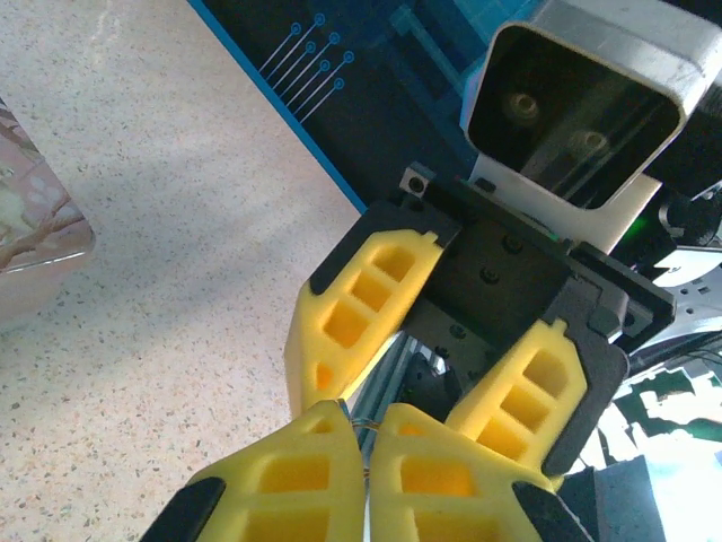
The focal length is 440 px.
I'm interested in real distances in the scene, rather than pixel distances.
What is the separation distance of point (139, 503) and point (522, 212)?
0.873 feet

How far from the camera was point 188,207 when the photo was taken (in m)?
0.428

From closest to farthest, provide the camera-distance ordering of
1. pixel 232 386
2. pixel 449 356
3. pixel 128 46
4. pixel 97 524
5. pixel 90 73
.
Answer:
1. pixel 449 356
2. pixel 97 524
3. pixel 232 386
4. pixel 90 73
5. pixel 128 46

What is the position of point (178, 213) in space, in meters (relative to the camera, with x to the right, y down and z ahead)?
(-0.172, -0.053, 0.413)

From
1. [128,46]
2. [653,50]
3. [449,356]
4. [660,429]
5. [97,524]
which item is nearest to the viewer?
[653,50]

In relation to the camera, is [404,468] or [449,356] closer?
[404,468]

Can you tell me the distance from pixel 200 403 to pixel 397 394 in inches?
9.56

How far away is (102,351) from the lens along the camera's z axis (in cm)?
29.0

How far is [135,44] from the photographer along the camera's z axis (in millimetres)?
512

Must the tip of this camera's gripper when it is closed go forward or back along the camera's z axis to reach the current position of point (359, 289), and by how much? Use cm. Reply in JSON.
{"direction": "forward", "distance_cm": 3.5}

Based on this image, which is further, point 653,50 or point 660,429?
point 660,429

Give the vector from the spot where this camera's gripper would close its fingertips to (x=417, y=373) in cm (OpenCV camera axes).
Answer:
(7.1, 9.7, 46.7)

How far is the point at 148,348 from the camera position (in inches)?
12.42

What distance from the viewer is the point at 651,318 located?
137mm

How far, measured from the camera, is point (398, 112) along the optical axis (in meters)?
0.705

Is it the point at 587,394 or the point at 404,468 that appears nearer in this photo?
the point at 404,468

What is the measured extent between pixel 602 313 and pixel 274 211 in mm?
454

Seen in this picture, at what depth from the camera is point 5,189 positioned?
211 millimetres

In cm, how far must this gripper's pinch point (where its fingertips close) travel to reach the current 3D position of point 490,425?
3.6

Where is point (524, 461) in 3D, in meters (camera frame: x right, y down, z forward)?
(0.039, 0.046, 0.105)

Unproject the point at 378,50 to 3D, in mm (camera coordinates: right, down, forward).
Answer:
(27, -343, 682)

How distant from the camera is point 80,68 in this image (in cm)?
42.1

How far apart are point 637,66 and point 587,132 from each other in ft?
0.065

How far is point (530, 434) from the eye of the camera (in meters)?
0.108

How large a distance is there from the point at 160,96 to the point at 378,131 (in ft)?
1.143

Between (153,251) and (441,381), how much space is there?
13.09 inches

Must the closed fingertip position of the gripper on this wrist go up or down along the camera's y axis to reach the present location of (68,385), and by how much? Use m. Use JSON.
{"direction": "down", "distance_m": 0.036}
